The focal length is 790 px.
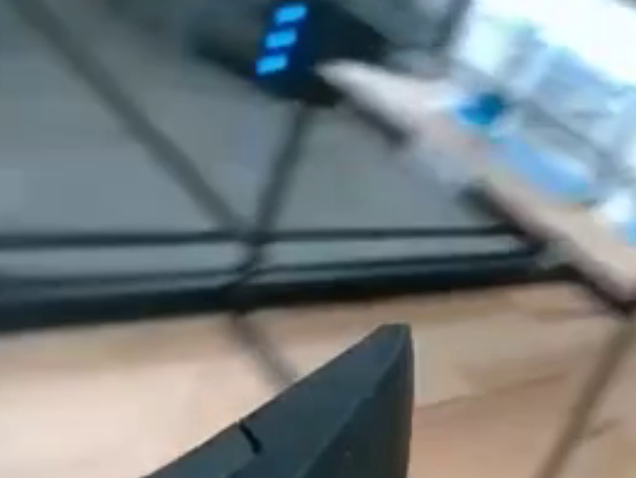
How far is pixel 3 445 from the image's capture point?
0.327 metres

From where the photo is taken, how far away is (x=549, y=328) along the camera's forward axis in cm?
56.5

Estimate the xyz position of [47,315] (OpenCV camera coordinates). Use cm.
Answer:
(-11.9, 3.5, 39.7)

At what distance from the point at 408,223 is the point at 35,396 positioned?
12.36 inches

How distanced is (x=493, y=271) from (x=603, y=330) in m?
0.100

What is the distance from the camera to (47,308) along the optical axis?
1.300 ft

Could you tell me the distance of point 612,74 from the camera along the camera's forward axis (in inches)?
12.10

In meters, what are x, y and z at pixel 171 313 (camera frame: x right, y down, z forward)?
(-0.072, 0.038, 0.435)

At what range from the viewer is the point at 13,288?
39.4cm

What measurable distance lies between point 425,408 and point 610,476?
112 millimetres

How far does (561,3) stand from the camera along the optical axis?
32.9 centimetres

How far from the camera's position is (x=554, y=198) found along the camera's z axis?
31.7cm

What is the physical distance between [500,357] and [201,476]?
1.503 ft

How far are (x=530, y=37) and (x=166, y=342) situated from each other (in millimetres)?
228

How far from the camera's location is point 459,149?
33.3 centimetres

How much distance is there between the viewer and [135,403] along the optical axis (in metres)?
0.368

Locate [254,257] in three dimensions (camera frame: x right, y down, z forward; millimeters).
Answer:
(-34, 10, 481)
